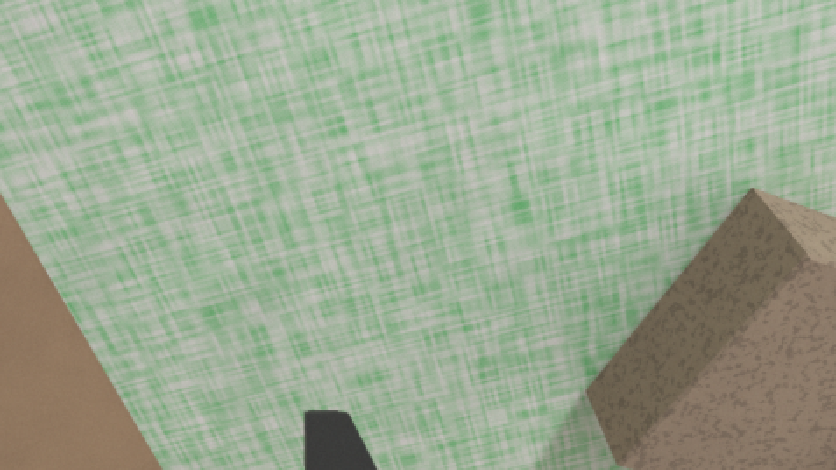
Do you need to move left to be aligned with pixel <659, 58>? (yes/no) no
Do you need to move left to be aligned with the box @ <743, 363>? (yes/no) no
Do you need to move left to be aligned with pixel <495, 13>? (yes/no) no
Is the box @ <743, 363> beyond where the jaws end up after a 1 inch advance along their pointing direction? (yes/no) yes
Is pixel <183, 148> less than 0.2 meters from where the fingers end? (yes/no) yes
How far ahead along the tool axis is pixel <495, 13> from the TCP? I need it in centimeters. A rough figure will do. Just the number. 11
